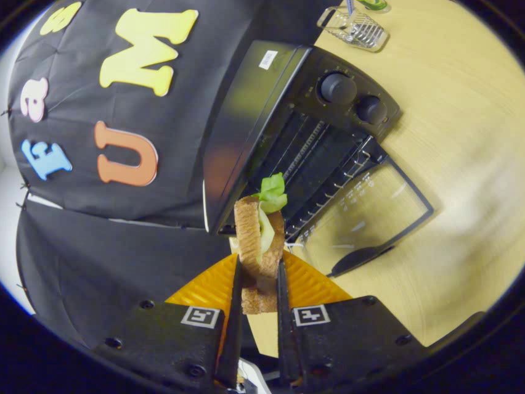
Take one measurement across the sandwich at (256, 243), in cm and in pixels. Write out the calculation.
True size ≈ 3.0 cm
Opposite edges: (238, 245), (284, 241)
Apparent size = √((284 - 238)² + (245 - 241)²) = 46 px
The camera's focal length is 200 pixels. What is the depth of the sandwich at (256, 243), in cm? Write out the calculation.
Depth = focal length · true size / apparent size = 200 · 3.0 / 46 = 13.0 cm
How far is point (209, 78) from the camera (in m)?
0.526
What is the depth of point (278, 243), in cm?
12.4
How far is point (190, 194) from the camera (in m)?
0.825
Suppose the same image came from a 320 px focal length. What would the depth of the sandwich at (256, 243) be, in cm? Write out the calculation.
Depth = focal length · true size / apparent size = 320 · 3.0 / 46 = 20.9 cm
